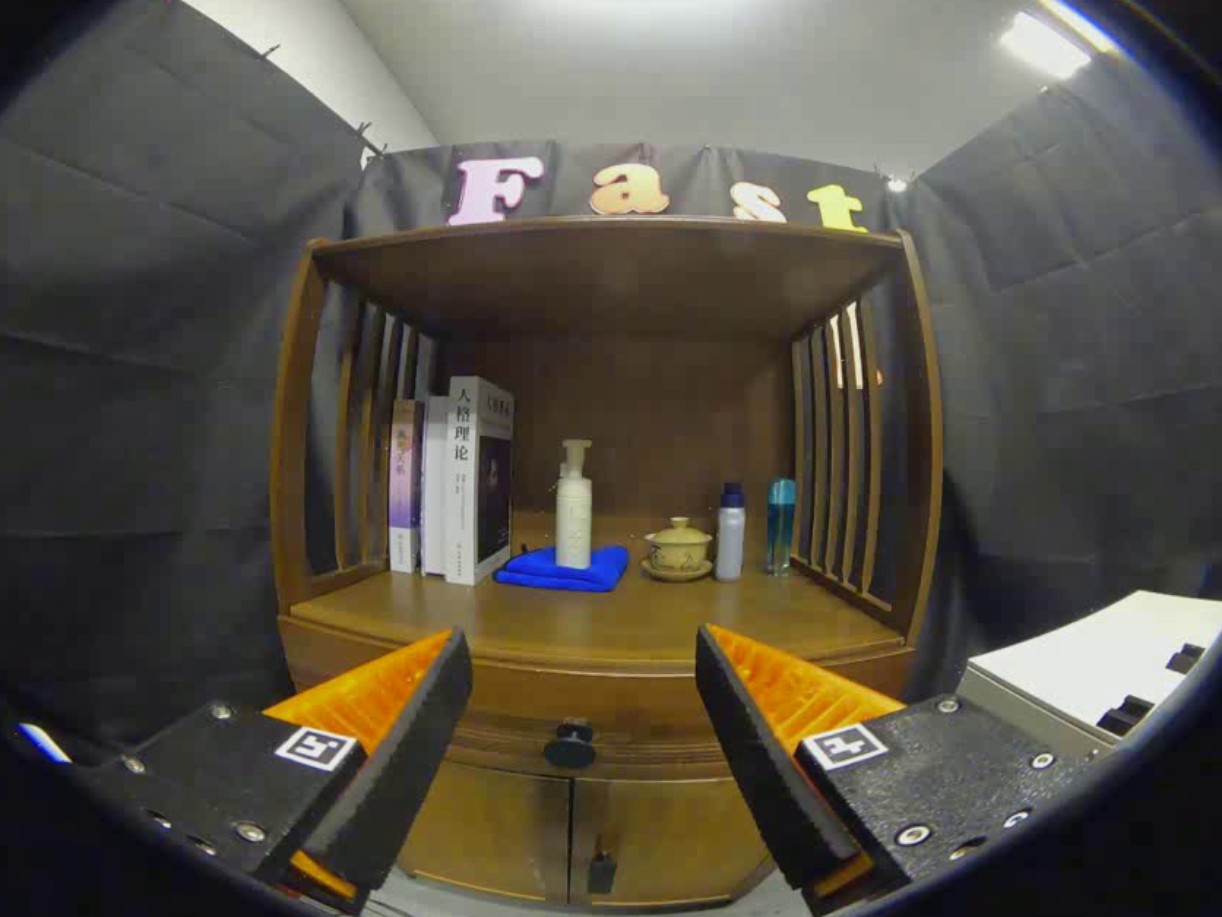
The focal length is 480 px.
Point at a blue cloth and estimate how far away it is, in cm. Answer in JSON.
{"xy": [532, 571], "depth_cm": 54.4}
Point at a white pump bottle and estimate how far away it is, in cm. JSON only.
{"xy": [572, 490], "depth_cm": 59.4}
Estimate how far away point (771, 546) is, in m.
0.587
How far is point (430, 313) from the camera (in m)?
0.594
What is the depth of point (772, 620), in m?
0.398
